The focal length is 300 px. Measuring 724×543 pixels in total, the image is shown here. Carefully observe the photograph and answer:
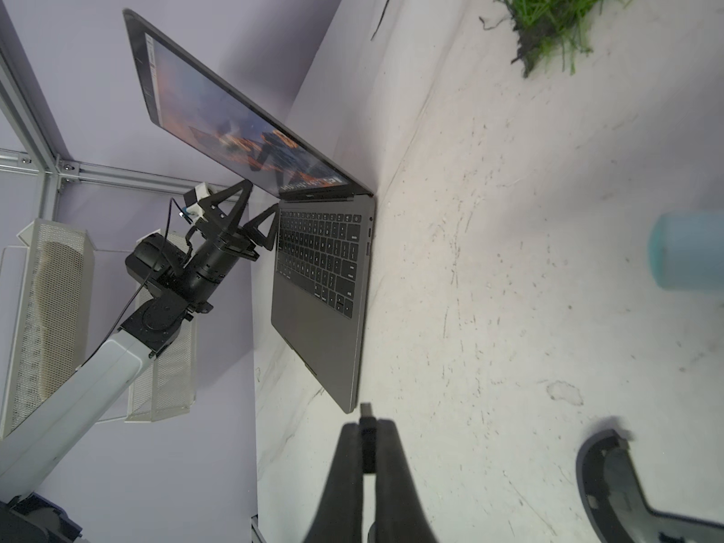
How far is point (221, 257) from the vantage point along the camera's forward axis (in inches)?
18.88

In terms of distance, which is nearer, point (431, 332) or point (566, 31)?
point (566, 31)

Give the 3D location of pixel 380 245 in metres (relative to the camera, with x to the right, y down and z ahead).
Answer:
(0.018, -0.024, 0.292)

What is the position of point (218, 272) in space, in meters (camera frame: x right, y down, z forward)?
(-0.228, 0.001, 0.489)

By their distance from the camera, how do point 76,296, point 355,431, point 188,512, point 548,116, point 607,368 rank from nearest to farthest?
point 355,431 < point 607,368 < point 548,116 < point 76,296 < point 188,512

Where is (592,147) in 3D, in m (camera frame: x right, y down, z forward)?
(0.112, -0.056, 0.145)

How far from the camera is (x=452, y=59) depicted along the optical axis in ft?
0.723

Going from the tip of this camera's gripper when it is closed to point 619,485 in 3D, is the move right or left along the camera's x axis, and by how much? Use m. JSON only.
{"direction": "right", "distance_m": 0.110}

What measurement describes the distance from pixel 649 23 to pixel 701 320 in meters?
0.118

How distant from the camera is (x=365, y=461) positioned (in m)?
0.084

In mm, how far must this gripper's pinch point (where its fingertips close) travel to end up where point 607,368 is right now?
119

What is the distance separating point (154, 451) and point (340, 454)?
0.756 metres

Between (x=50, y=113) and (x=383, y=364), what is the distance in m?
0.699

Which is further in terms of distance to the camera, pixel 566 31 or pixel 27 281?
pixel 27 281

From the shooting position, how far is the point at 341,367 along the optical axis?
338 mm

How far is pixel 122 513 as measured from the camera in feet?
1.938

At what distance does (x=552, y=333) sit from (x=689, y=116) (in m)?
0.101

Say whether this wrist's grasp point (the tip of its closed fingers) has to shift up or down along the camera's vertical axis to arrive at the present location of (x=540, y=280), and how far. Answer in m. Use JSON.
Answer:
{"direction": "up", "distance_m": 0.044}

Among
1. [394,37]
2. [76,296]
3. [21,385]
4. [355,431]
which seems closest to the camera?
[355,431]

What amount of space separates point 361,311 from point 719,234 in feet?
0.811

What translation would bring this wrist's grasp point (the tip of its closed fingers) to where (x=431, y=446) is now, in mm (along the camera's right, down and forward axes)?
(51, 74, 136)

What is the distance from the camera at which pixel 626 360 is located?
0.438 ft

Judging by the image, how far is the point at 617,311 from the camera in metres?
0.136

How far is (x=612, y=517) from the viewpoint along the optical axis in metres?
0.133

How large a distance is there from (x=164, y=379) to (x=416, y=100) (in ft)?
1.901

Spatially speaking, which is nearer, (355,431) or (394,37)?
(355,431)

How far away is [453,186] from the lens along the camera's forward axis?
0.715 ft
